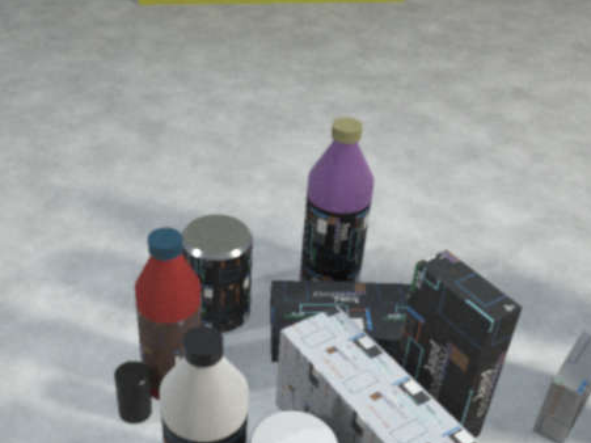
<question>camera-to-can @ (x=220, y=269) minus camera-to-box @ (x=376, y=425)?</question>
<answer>15.2 cm</answer>
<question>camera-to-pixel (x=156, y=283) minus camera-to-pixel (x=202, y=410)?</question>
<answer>9.8 cm</answer>
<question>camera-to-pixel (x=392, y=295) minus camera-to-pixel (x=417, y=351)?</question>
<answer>11.5 cm</answer>
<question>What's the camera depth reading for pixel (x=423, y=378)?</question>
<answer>72.1 cm</answer>
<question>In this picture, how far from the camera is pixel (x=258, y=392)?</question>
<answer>76.2 cm</answer>
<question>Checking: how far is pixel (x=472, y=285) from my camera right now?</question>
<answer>65.8 cm</answer>
